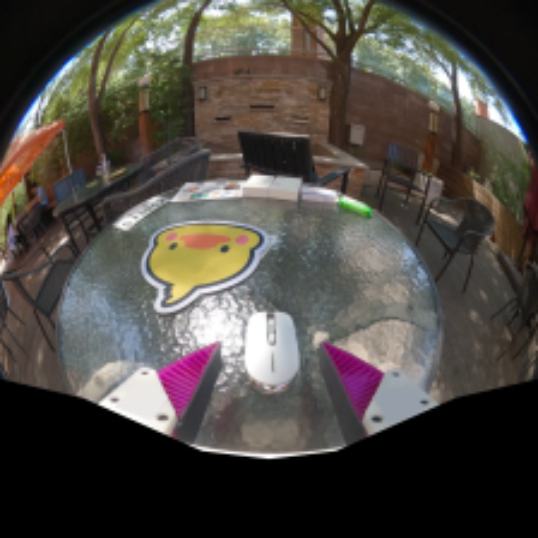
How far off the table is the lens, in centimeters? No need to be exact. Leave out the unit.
23
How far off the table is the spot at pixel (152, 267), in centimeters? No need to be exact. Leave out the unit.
0
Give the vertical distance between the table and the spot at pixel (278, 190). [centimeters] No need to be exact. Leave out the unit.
2
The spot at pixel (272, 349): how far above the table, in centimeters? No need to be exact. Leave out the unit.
2
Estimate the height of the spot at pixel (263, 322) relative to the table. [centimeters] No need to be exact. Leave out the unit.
2
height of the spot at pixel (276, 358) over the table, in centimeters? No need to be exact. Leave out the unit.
2
